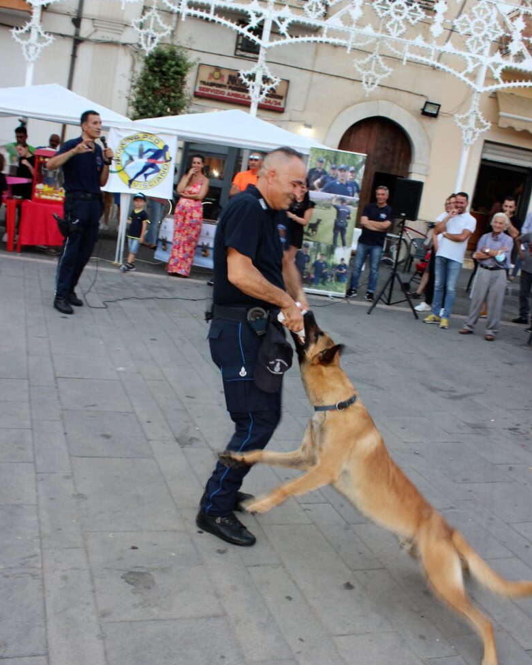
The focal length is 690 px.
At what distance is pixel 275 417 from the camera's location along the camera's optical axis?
362cm

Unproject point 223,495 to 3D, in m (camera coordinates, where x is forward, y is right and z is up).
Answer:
(3.62, -0.22, -0.85)

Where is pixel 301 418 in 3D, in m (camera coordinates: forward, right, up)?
(5.69, 0.29, -0.71)

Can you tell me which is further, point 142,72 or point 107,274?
point 142,72

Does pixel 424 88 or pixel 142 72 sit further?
pixel 424 88

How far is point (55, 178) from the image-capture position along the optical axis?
10.7 metres

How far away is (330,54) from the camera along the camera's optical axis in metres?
17.1

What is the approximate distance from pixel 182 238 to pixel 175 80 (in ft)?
18.5

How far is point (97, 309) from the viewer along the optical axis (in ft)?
26.0

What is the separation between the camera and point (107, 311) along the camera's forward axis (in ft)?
26.0

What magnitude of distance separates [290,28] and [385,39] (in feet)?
15.5

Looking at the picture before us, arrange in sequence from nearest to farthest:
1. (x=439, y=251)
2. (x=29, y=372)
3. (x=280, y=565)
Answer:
(x=280, y=565) → (x=29, y=372) → (x=439, y=251)

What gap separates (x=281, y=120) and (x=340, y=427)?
15040 mm

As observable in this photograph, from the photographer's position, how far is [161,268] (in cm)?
1151

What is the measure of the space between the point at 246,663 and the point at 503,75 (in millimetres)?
17828

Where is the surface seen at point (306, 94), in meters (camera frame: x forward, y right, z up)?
(17.19, 0.99, 5.89)

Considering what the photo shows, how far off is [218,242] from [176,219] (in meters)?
7.72

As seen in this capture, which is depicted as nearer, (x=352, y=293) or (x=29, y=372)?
(x=29, y=372)

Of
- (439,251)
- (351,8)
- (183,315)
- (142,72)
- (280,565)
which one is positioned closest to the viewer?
(280,565)

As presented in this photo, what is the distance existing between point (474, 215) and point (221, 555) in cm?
1702

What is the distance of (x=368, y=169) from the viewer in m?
18.1

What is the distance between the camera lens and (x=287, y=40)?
1305cm

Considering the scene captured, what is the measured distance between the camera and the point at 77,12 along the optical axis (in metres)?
16.3
